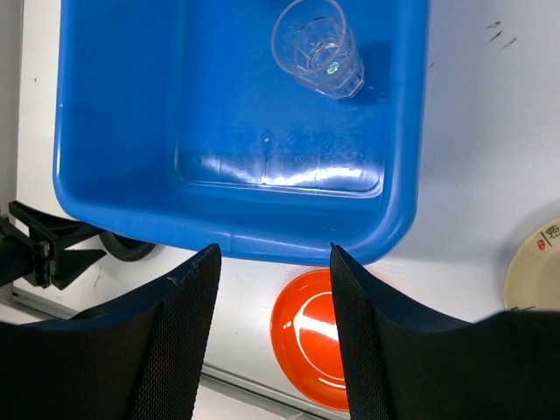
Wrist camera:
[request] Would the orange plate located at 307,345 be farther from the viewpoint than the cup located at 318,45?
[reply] Yes.
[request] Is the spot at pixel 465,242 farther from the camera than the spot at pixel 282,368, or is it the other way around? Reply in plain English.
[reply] Looks like the spot at pixel 282,368.
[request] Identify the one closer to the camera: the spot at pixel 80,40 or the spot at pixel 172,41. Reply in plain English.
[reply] The spot at pixel 80,40 is closer.
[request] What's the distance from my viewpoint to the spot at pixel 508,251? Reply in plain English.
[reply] Roughly 30.4 centimeters.
